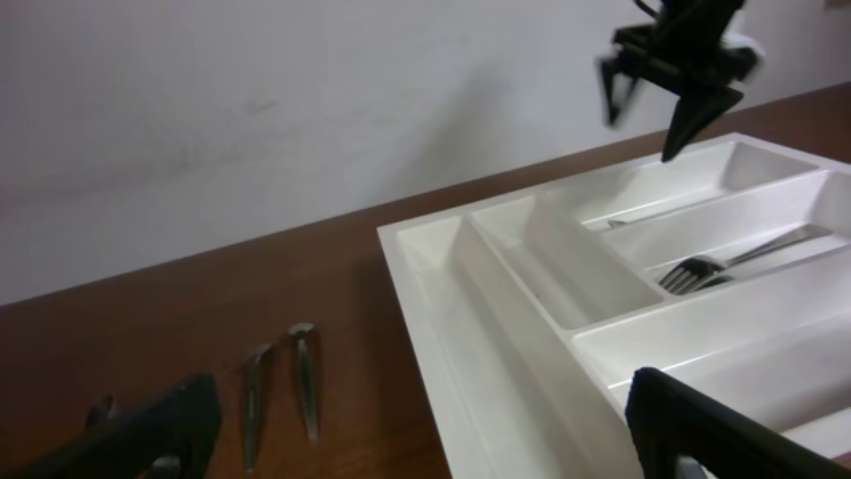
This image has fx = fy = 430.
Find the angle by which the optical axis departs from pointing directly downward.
61°
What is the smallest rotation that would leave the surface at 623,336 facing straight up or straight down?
82°
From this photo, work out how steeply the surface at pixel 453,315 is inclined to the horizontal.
1°
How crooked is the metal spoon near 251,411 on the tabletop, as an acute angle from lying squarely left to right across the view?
77°
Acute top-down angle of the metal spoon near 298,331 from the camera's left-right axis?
76°
